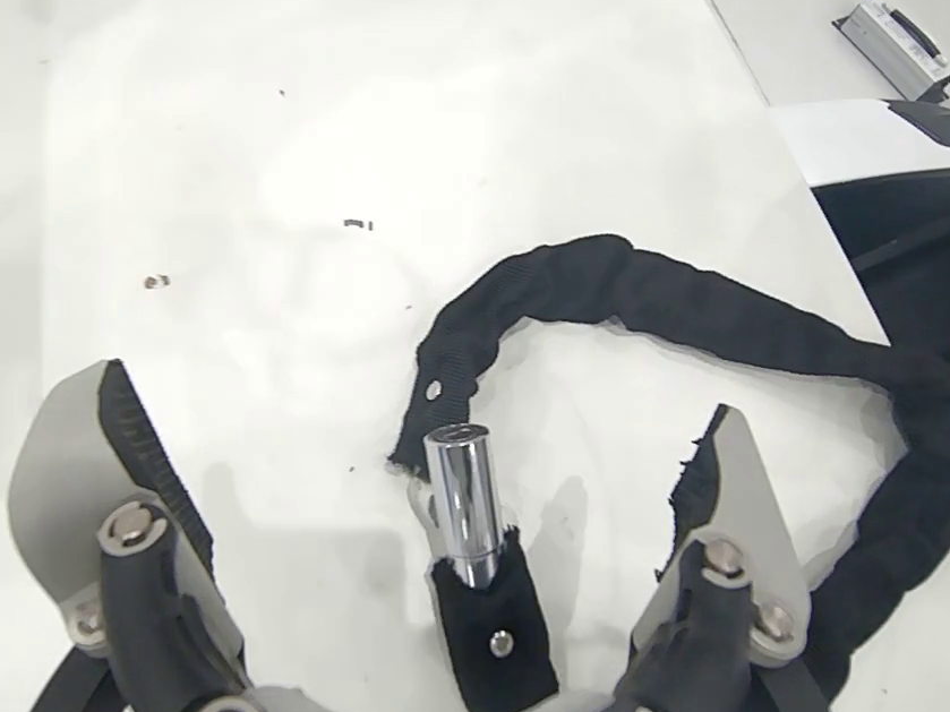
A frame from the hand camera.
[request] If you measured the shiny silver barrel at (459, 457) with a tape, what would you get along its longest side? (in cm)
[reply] My estimate is 4.6 centimeters.
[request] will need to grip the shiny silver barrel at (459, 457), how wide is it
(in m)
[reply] About 0.017 meters.
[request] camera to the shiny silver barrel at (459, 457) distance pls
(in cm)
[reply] Its depth is about 14.5 centimeters.
